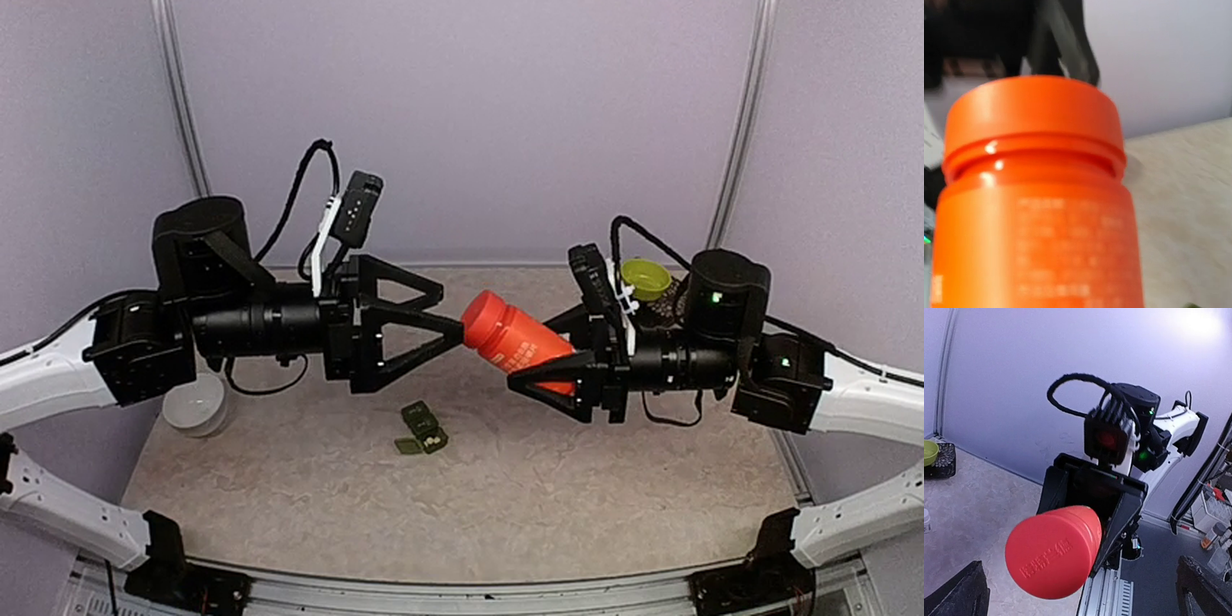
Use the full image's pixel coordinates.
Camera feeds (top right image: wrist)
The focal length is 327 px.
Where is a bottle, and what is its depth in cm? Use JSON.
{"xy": [1035, 212], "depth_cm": 5.9}
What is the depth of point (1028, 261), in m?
0.055
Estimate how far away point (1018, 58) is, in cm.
19.3
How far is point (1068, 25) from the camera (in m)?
0.134
